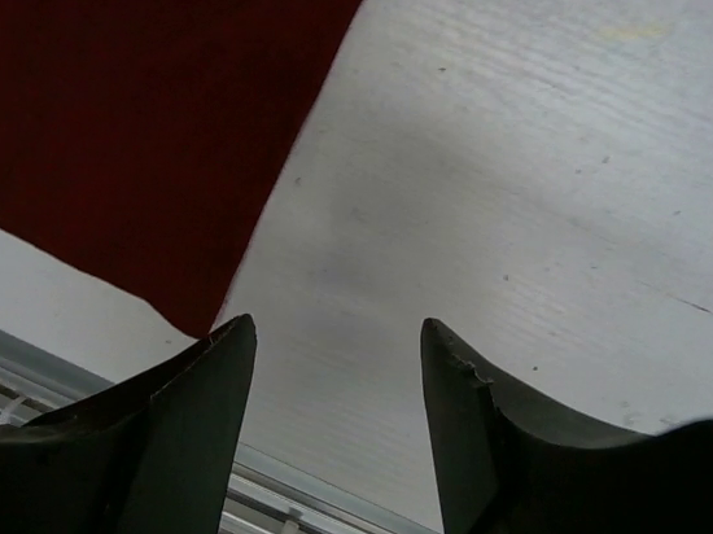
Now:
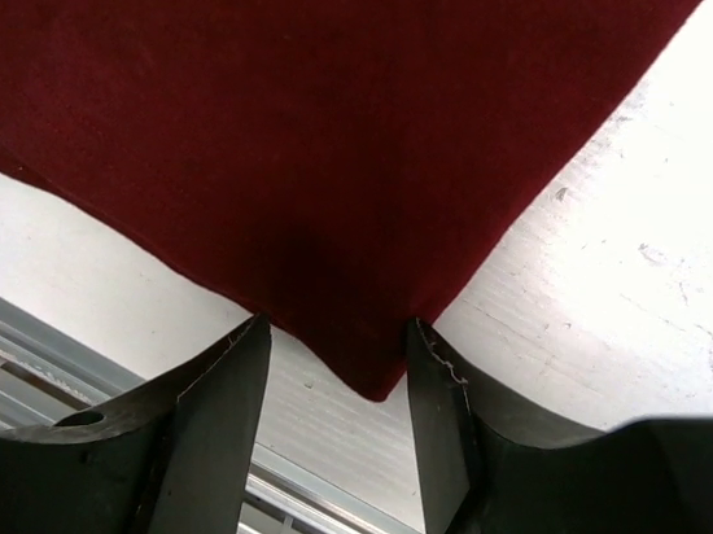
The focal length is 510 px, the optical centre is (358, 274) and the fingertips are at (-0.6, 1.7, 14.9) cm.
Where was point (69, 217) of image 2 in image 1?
[5, 241]
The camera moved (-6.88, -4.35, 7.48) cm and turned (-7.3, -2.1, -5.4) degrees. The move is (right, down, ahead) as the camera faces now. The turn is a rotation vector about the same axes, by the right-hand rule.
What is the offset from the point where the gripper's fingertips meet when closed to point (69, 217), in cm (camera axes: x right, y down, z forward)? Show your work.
In image 1: (5, 241)
Lens distortion: small
With the camera's turn undone = (5, 241) rotated by (7.3, 2.1, 5.4) degrees = (33, 144)
Parallax in y = 144 − 217 = -73 px
Pixels from centre = 144 − 274 = -130 px
Depth = (focal length × move down − pixels from centre × move ahead) ÷ parallax = (510 × (-4.35) − (-130) × 7.48) ÷ (-73) = (-2218.5 − (-972.4)) ÷ (-73) = -1246.1 ÷ (-73) = 17.1 cm
Right of the camera = (x − centre x) × depth ÷ focal length = (69 − 358) × 17.1 ÷ 510 = -9.7 cm
Down from the camera = (y − centre y) × depth ÷ focal length = (217 − 274) × 17.1 ÷ 510 = -1.9 cm
Offset = (right, down, depth) − fingertips = (-9.7, -1.9, 17.1) − (-0.6, 1.7, 14.9) = (-9.1, -3.6, 2.2) cm
If I closed now, would that point be between the fingertips? no
